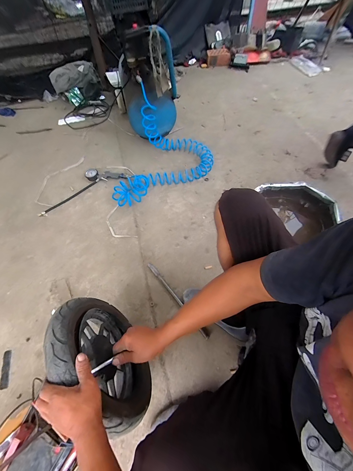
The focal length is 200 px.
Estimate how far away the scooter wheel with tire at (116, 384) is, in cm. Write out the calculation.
Opposite edges: (108, 302), (108, 435)
Actual span ~ 37.2 cm
Apparent span = 435 - 302 = 133 px
Depth = focal length * actual span / apparent span = 200 * 37.2 / 133 = 55.9 cm
